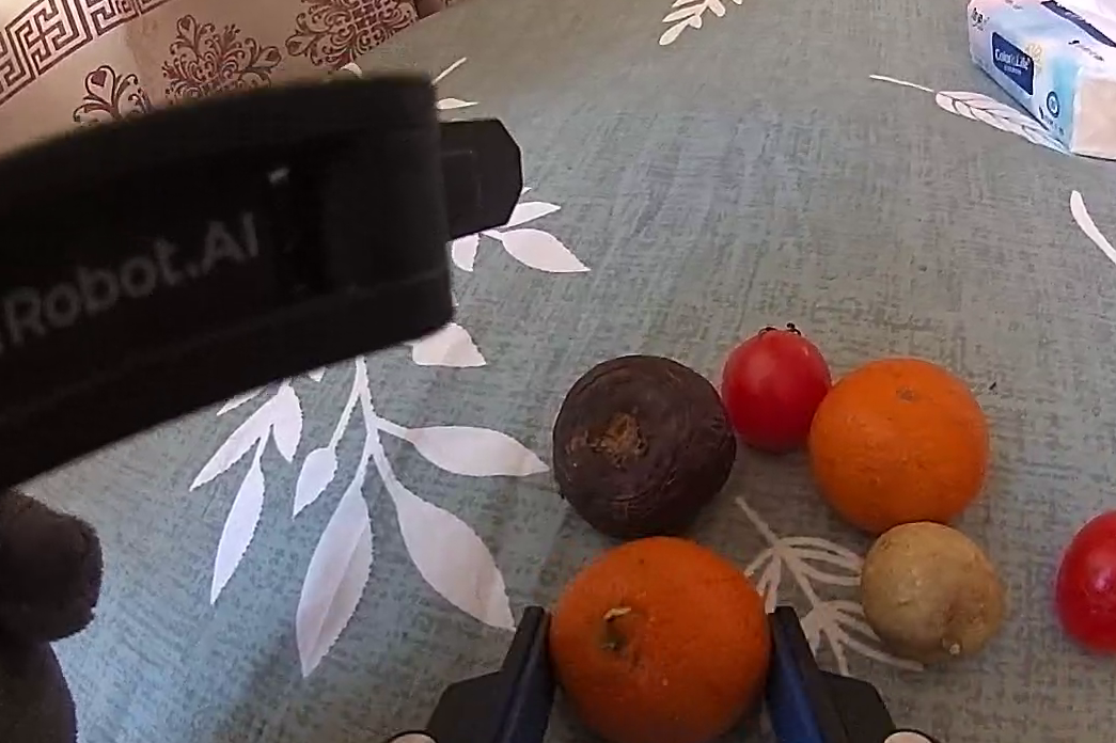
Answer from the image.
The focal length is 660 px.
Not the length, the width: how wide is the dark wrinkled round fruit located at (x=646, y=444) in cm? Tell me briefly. Best guess: 4 centimetres.
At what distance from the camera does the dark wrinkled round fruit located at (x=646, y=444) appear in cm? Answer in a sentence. The camera is 13 centimetres from the dark wrinkled round fruit located at (x=646, y=444).
